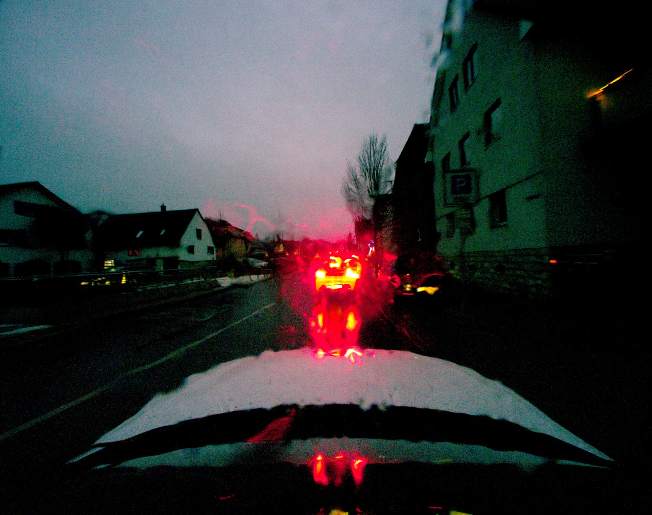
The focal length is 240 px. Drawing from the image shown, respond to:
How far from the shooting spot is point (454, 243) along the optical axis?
11.7 m

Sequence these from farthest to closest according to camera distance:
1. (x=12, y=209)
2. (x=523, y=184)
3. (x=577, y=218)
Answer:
(x=12, y=209) > (x=523, y=184) > (x=577, y=218)

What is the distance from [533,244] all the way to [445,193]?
117 inches

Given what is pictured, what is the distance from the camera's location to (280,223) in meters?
29.9

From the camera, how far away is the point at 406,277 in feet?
24.4

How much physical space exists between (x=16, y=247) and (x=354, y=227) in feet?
78.9

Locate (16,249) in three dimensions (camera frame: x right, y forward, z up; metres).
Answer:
(-22.52, 17.47, 0.46)

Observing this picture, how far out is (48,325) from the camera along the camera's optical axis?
5.26m

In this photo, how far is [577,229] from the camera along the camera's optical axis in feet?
20.1

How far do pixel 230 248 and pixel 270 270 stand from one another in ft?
109

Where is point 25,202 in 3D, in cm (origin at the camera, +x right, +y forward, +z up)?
(-2264, 1812, 394)

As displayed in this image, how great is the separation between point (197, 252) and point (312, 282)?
32391 millimetres

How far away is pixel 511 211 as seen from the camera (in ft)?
24.6

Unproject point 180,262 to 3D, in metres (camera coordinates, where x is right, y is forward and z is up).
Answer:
(-19.83, 32.15, -0.88)

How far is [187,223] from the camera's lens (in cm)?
3441

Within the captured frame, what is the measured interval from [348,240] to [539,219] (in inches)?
1404

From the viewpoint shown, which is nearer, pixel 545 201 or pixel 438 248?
pixel 545 201

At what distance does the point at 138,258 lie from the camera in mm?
32726

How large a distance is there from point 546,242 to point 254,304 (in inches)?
336

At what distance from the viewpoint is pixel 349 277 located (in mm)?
9583

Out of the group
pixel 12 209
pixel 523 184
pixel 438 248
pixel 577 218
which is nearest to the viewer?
pixel 577 218

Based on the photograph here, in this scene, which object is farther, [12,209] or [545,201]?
[12,209]

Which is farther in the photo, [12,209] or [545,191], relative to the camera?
[12,209]
